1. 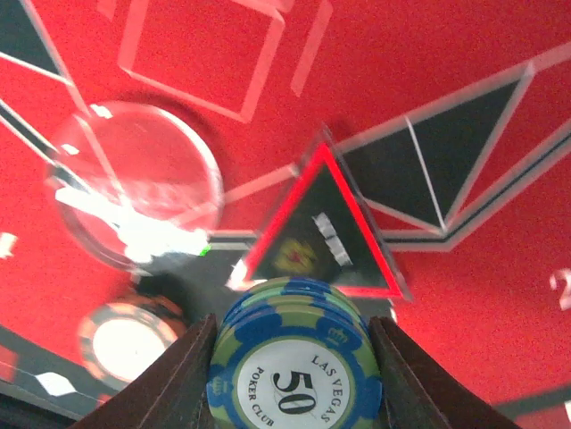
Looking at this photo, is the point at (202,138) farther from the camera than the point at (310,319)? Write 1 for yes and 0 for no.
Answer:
1
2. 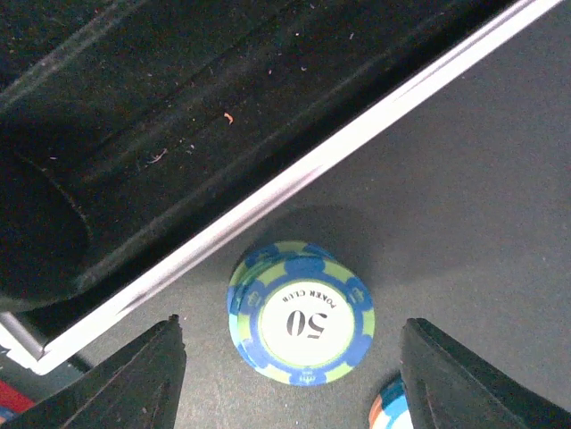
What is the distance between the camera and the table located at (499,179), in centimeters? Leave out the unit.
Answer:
10.5
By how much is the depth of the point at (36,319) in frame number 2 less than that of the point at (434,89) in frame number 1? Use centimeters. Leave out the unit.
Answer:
4.1
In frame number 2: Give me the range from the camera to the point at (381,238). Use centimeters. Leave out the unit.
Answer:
10.9
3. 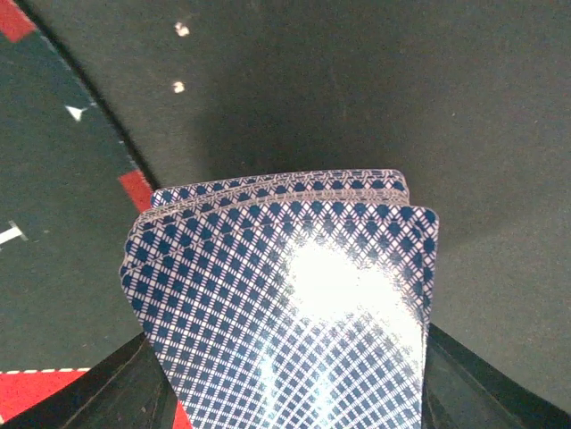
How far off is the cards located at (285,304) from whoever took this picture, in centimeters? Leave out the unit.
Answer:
7.2
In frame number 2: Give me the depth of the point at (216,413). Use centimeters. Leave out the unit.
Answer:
11.9
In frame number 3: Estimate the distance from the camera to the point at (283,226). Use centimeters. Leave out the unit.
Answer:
6.6
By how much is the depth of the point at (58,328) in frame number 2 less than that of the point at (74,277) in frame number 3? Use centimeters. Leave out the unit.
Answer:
4.4
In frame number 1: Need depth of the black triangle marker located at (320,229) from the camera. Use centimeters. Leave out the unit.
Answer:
11.9
